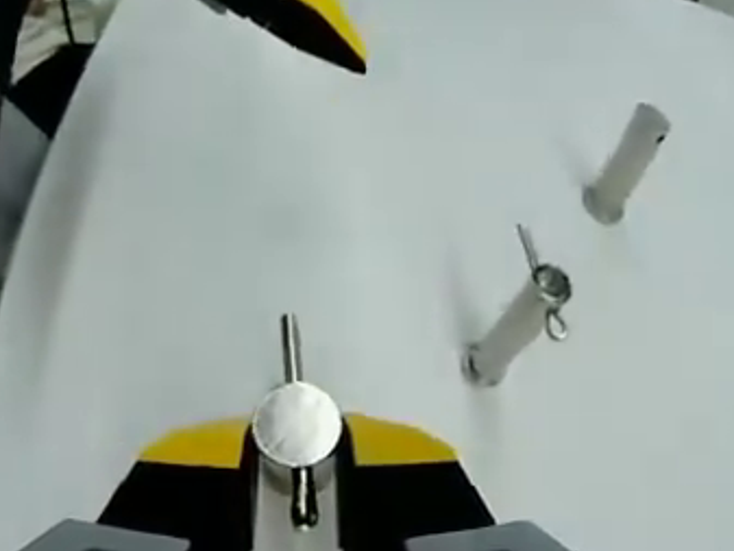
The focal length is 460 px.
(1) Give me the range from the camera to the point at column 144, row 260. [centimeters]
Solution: 18.4
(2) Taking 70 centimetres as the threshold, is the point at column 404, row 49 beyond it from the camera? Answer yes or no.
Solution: No
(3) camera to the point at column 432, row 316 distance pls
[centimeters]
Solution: 18.5
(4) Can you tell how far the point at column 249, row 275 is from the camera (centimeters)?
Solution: 18.6
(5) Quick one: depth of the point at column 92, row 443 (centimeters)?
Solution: 14.0
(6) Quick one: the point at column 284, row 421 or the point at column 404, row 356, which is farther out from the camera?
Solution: point at column 404, row 356
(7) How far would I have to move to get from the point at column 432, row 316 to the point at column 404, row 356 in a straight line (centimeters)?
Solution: 2.1
